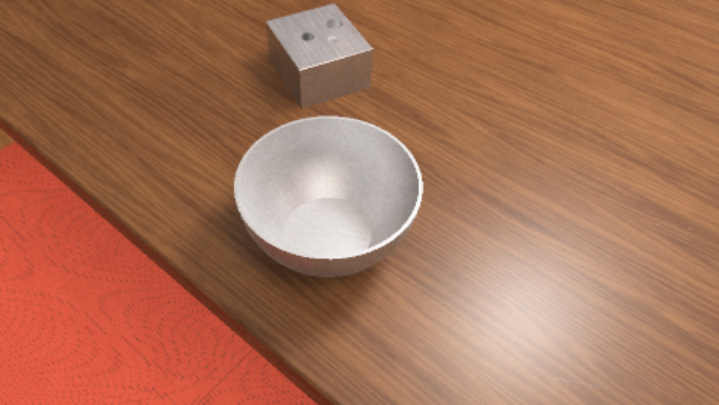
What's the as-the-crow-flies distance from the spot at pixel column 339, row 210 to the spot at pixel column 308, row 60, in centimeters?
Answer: 13.1 centimeters
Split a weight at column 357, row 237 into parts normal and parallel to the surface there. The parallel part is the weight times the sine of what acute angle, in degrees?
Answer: 0°
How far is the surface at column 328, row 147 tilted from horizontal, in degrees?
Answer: 70°
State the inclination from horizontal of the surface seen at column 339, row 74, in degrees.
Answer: 90°
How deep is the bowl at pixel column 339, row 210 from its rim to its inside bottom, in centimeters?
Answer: 5.4 centimeters
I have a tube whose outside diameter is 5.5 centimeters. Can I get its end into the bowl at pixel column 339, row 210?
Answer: Yes
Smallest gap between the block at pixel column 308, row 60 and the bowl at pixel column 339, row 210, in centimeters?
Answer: 7.4 centimeters
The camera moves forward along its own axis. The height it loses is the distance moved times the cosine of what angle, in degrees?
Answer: 39°
